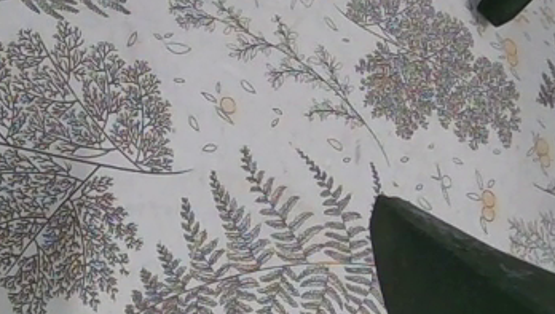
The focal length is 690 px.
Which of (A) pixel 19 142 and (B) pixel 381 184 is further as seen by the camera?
(B) pixel 381 184

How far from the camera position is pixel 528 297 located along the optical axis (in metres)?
0.096

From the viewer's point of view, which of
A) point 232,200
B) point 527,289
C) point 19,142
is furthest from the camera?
point 232,200

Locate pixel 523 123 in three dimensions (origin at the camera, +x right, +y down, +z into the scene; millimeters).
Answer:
(137, -20, 411)

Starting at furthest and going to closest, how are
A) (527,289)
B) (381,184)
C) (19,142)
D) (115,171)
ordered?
1. (381,184)
2. (115,171)
3. (19,142)
4. (527,289)

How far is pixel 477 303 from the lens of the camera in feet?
0.340

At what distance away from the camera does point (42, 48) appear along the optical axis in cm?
24.6

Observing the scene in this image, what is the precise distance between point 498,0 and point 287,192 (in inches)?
7.02

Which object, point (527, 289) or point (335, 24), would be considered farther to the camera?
point (335, 24)

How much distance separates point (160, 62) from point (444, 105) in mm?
166

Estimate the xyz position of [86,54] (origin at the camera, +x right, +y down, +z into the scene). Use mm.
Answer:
(-74, -39, 256)

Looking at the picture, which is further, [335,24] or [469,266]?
[335,24]

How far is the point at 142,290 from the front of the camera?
0.253 metres

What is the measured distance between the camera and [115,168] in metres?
0.255

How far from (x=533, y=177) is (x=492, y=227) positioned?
49 mm

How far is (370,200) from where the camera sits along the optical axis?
33.0 cm

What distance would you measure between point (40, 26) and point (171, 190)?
0.081 meters

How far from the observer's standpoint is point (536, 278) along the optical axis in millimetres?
104

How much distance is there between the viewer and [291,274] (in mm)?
295

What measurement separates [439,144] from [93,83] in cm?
18.9

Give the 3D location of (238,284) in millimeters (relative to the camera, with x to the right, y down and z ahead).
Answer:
(-17, 51, 279)

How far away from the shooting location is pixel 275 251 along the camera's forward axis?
11.51 inches

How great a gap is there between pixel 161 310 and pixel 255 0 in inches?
5.65
